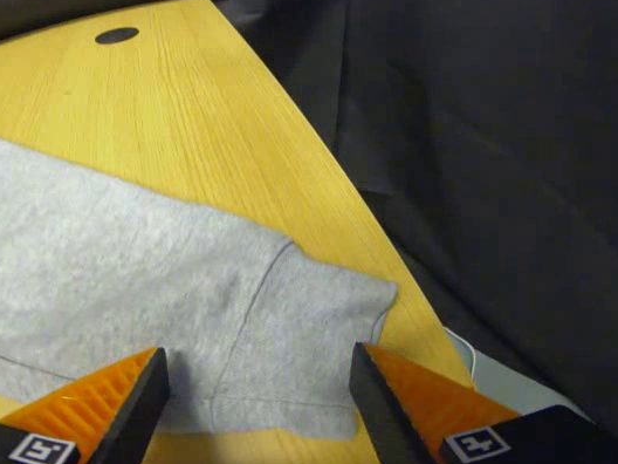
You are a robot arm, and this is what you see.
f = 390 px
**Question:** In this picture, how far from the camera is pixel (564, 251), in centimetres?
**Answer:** The camera is 50.8 cm from pixel (564, 251).

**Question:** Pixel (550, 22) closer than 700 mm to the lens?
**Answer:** yes

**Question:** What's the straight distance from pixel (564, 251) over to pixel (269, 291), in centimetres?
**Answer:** ~53.8 cm

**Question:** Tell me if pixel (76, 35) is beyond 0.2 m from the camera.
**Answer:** yes

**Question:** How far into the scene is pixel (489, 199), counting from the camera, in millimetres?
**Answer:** It's about 613 mm away.

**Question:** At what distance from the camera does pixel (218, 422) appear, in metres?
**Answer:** Looks like 0.154 m.

